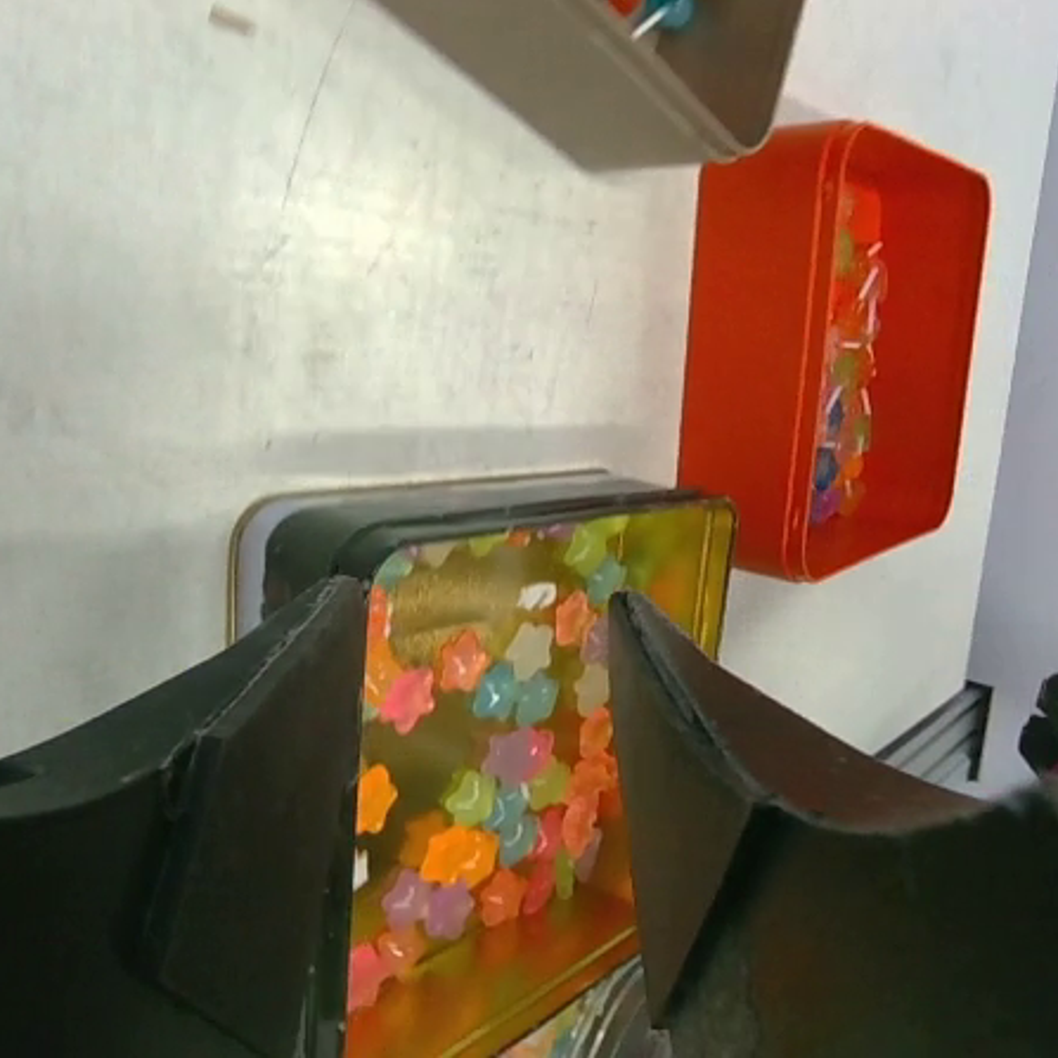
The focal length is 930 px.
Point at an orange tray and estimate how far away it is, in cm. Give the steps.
Position in the image: (768, 207)
Edge pixels: (813, 578), (851, 123)
Size in the image = √((851 - 813)² + (578 - 123)²) = 457 px
Physical size ≈ 18.4 cm
Distance from the camera = focal length × physical size / size in the image = 930 × 18.4 / 457 = 37.4 cm
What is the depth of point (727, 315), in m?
0.378
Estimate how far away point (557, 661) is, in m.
0.347
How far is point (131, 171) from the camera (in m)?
0.210
